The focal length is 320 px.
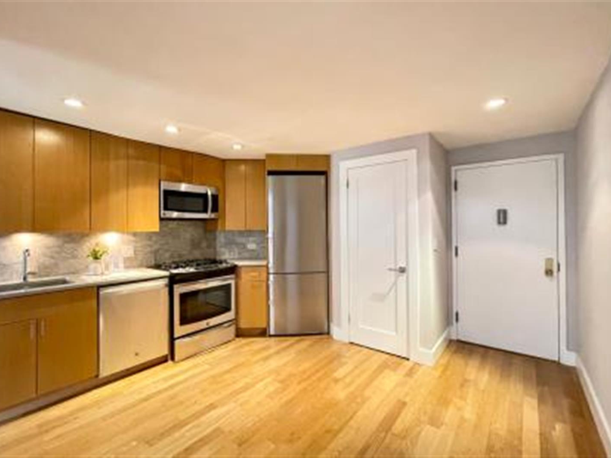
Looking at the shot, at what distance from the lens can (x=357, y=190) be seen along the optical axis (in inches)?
143

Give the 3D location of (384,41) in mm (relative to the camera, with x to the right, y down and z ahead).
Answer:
(375, -900, 1551)

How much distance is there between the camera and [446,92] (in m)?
2.17

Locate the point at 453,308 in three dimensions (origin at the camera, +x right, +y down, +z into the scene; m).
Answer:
(1.72, 0.93, 3.82)

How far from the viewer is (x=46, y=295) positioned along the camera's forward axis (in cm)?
232

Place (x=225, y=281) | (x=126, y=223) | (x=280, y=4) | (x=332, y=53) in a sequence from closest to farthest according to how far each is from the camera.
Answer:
1. (x=280, y=4)
2. (x=332, y=53)
3. (x=126, y=223)
4. (x=225, y=281)

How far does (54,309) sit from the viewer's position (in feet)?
7.76

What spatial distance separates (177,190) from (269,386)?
2262 millimetres

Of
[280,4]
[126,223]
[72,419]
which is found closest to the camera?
[280,4]

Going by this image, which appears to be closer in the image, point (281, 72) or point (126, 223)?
point (281, 72)

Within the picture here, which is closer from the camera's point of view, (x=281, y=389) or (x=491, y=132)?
(x=281, y=389)

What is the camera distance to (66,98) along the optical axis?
2.12 m

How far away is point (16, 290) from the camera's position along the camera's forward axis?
7.35 feet

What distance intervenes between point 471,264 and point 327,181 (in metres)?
1.88

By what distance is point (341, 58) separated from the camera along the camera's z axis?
169 centimetres

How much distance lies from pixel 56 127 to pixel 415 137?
10.6 ft

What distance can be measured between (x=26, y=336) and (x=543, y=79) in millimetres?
3883

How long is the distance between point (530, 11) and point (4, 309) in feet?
11.4

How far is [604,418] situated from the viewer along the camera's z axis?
205cm

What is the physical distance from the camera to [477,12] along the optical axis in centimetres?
138

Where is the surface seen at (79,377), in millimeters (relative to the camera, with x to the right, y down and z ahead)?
(-1833, 1205, 2492)

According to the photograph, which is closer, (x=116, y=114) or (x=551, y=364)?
(x=116, y=114)

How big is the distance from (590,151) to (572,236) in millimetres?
1047
